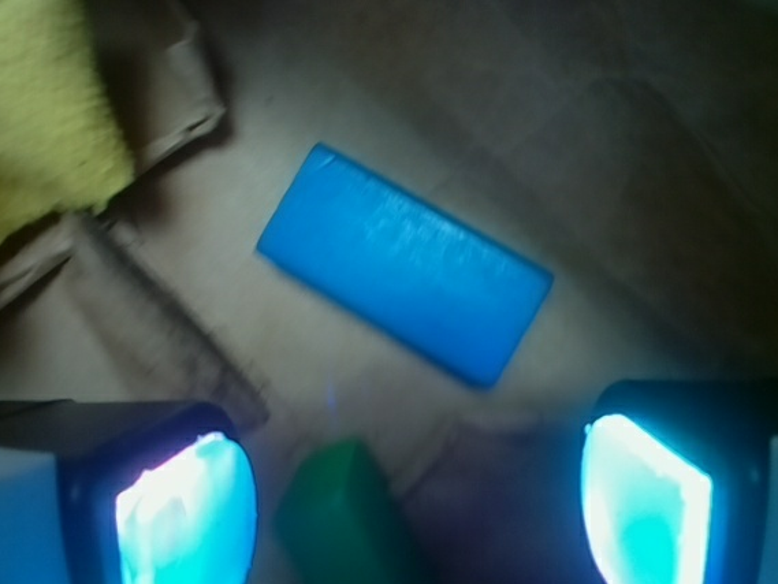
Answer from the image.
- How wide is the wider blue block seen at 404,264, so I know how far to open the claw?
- approx. 1 inch
